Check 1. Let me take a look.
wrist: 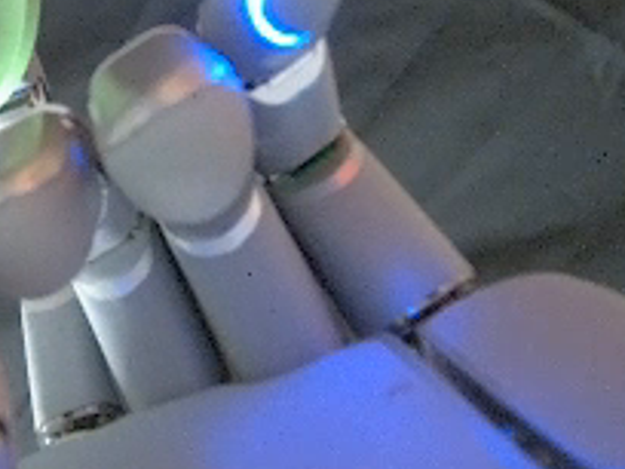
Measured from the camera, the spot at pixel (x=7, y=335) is 63.9 centimetres away.
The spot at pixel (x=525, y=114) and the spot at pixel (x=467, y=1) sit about 10.0 centimetres from each other.
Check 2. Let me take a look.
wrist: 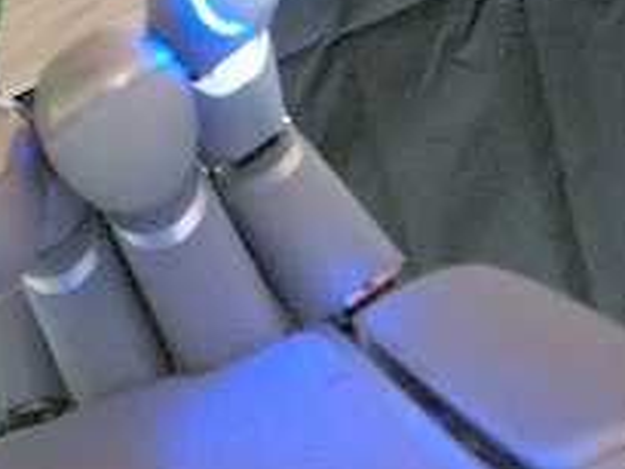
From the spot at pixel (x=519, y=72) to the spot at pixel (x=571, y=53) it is 3.1 centimetres.
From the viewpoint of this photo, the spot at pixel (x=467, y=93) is 53.6 centimetres away.
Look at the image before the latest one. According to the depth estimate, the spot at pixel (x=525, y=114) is 65.3 centimetres from the camera.
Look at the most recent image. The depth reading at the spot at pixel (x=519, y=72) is 53.2 centimetres.
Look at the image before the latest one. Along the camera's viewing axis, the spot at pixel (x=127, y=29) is 60.1 centimetres out.
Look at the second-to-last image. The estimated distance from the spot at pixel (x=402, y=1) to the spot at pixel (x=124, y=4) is 23.8 centimetres.
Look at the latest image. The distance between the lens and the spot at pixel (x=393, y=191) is 54.5 centimetres.
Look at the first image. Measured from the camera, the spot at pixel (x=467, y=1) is 63.1 centimetres away.
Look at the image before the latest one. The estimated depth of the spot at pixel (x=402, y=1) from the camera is 62.4 centimetres.
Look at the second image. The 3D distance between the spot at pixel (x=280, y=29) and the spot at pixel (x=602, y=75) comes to 21.0 centimetres.
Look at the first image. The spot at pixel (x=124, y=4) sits 59.8 centimetres from the camera.
